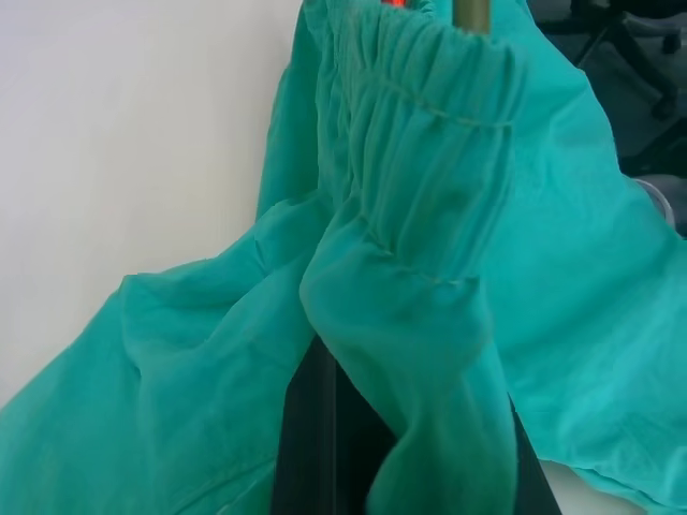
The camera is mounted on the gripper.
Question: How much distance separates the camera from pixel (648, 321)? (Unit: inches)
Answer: Approx. 6 in

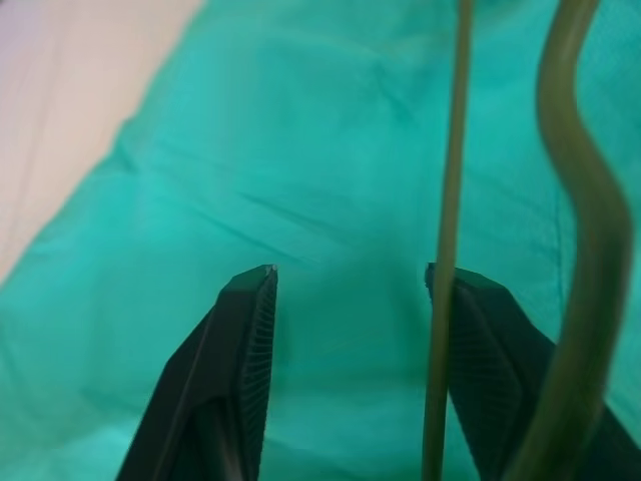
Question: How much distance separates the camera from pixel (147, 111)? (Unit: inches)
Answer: Approx. 6 in

